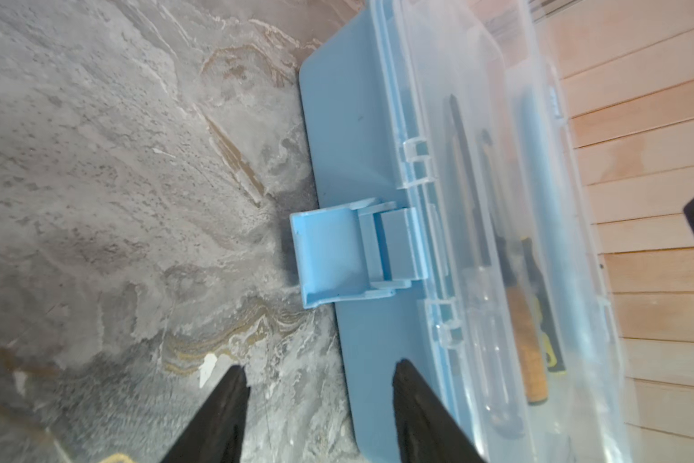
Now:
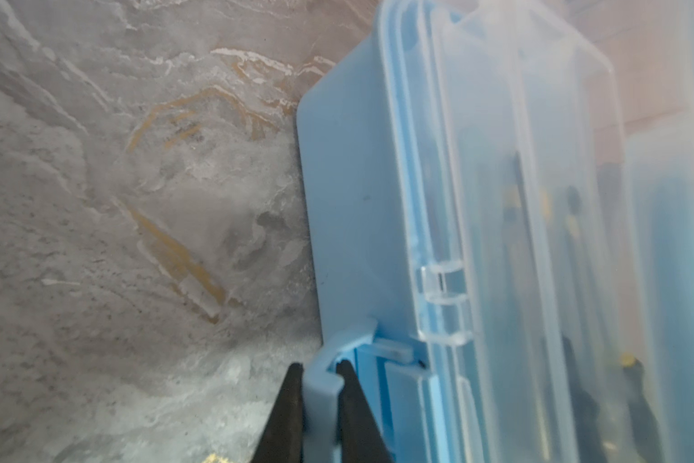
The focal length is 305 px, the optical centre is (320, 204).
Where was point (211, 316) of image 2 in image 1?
[255, 202]
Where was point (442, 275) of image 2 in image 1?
[415, 145]
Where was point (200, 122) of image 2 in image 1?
[244, 66]
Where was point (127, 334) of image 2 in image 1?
[205, 199]
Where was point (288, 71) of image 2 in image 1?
[297, 45]
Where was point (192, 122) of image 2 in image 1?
[239, 65]
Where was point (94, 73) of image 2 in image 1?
[180, 18]
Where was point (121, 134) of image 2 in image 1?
[196, 63]
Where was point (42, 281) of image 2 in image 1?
[153, 149]
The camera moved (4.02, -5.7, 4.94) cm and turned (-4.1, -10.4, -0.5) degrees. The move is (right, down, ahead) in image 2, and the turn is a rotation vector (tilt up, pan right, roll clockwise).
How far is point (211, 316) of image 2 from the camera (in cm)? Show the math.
Match in image 1: (255, 202)
Lens distortion: small, but non-square pixels can throw off triangulation
Depth by eye ≈ 12.5 cm
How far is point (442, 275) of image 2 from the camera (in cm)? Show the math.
Match in image 1: (415, 145)
Lens distortion: small
With the camera's turn undone = (415, 145) rotated by (4.1, 10.4, 0.5) degrees = (483, 117)
Shift in y = 117 − 275 = -158 px
Pixels from centre = 117 − 204 = -87 px
Depth = (focal length × move down − pixels from centre × move ahead) ÷ shift = (305 × (-5.7) − (-87) × 4.94) ÷ (-158) = (-1738.5 − (-429.78)) ÷ (-158) = -1308.72 ÷ (-158) = 8.3 cm
